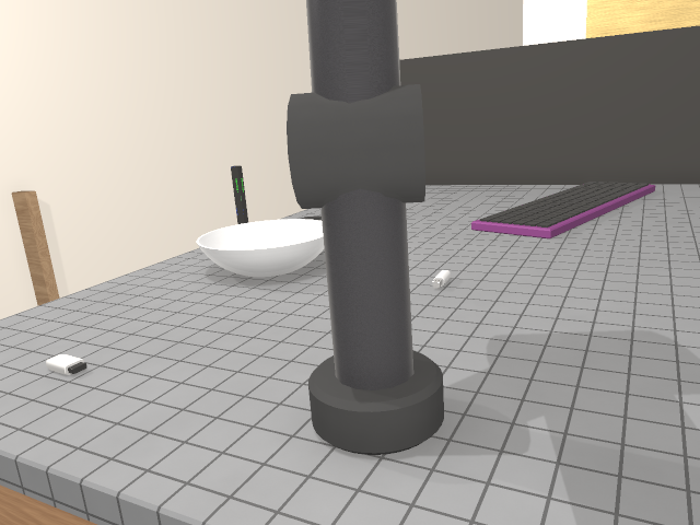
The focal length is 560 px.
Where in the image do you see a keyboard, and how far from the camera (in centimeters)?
(562, 209), 90.1 centimeters

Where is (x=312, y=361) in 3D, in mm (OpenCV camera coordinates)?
(-31, 82, 464)

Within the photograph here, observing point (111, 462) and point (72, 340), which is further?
point (72, 340)

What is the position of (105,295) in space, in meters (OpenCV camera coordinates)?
(-0.298, 0.041, 0.686)

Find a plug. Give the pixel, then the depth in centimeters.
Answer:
[66,364], 47.1 centimeters

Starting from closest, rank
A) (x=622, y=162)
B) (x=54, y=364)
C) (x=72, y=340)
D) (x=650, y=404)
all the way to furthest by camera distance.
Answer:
1. (x=650, y=404)
2. (x=54, y=364)
3. (x=72, y=340)
4. (x=622, y=162)

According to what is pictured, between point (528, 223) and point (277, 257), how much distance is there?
383 mm

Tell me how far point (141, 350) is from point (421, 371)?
283mm

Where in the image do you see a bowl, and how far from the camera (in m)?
(265, 238), 0.816 m

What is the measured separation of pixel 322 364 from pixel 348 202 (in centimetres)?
12.3

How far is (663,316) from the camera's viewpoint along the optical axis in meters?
0.50

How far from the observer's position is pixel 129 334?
55.5 centimetres

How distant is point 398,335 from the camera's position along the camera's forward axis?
334mm

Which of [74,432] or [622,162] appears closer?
[74,432]

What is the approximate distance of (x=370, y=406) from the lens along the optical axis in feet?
1.06

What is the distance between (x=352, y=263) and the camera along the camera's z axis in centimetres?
31.9

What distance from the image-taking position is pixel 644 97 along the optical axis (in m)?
1.13

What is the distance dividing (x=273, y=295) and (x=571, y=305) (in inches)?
12.40

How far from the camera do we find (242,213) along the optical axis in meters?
2.61

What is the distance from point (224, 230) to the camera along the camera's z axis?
2.606ft
